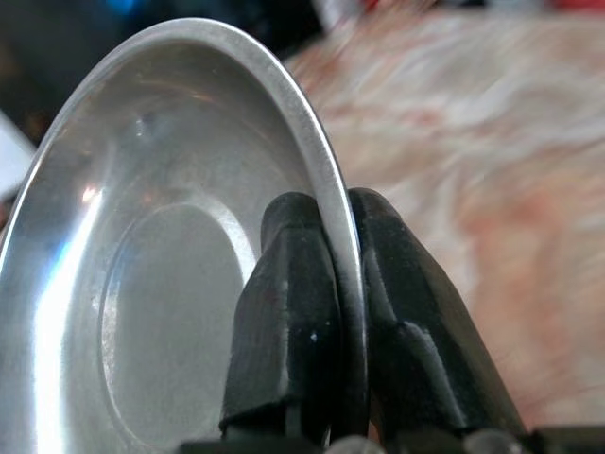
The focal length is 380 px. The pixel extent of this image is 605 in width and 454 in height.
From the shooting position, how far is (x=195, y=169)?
5.82 inches

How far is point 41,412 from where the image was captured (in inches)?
6.48

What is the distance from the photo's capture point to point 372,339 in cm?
6.1

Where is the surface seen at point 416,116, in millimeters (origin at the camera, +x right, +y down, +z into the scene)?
(122, -112, 394)

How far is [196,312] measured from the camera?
0.13m

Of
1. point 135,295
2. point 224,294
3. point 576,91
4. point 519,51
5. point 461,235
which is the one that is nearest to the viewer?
point 224,294

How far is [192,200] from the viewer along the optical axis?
0.487 ft

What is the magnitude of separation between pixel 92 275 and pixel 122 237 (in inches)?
1.01

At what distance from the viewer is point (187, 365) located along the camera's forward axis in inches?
5.06

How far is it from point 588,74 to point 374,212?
0.35 metres

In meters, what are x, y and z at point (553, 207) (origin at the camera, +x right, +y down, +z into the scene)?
(0.155, -0.010, 0.229)

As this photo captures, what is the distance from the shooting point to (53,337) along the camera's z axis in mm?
179

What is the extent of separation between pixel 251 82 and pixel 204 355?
3.38 inches

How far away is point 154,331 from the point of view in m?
0.15

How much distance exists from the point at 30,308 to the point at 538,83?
41.4 cm

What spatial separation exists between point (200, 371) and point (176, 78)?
102mm

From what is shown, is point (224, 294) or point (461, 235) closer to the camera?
point (224, 294)

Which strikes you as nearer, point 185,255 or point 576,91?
point 185,255

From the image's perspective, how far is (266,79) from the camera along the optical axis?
9.1 cm

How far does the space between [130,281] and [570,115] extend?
1.060 feet

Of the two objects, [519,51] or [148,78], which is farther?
[519,51]

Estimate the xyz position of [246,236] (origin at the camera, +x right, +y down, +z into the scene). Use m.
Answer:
(-0.017, 0.004, 0.125)

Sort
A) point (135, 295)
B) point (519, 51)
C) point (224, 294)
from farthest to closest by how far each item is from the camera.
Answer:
1. point (519, 51)
2. point (135, 295)
3. point (224, 294)
